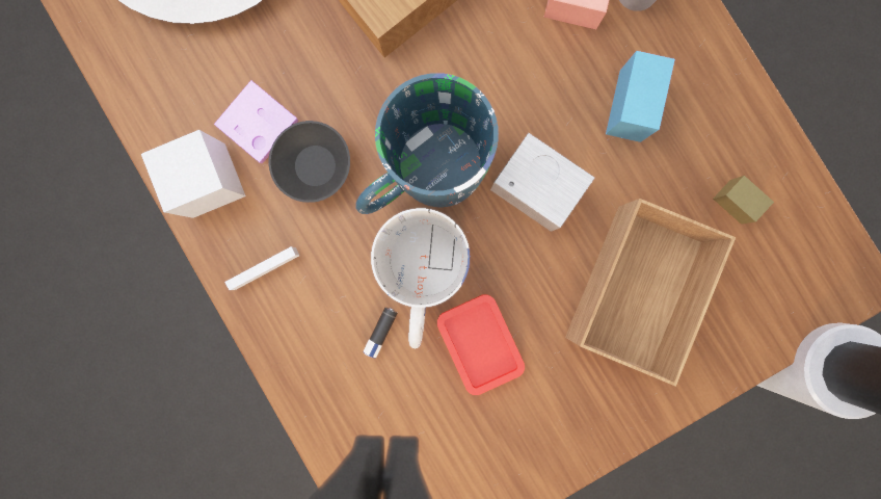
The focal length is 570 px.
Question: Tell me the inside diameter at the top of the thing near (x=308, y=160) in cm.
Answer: 7.6

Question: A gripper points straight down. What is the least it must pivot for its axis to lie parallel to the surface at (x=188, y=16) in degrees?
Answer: 67

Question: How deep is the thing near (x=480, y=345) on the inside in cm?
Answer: 0.8

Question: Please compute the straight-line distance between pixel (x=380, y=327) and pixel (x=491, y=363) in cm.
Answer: 11.5

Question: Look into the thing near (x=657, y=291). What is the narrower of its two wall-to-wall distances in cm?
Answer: 8.6

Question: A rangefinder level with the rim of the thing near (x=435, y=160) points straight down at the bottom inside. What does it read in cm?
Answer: 12.4

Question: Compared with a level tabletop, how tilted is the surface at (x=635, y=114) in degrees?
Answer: 0

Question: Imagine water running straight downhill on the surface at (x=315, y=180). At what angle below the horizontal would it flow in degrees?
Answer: 2

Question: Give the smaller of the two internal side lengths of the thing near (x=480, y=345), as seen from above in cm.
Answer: 4.8

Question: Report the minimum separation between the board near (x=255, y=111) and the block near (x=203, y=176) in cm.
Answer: 0.9

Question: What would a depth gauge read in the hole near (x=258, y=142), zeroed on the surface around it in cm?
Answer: 0.5

